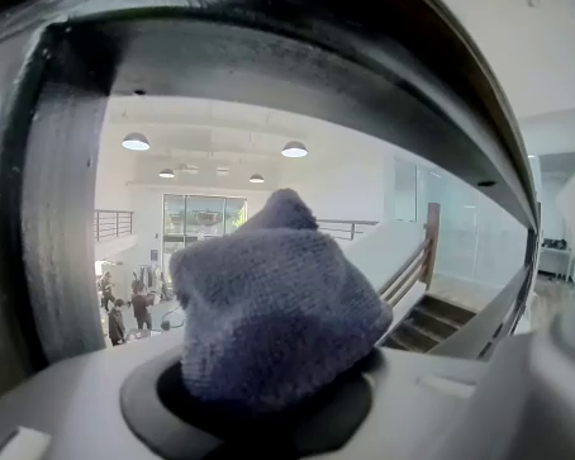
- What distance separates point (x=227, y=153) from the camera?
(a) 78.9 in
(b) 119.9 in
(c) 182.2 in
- c
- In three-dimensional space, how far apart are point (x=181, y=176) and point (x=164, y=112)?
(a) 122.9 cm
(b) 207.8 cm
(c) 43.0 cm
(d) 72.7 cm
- b
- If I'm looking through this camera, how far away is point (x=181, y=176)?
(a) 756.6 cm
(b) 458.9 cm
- b
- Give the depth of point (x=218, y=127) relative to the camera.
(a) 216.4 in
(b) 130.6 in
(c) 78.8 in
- b
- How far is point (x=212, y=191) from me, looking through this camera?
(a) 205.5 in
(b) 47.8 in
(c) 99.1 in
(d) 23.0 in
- a
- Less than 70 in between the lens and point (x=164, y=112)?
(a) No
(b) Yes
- a
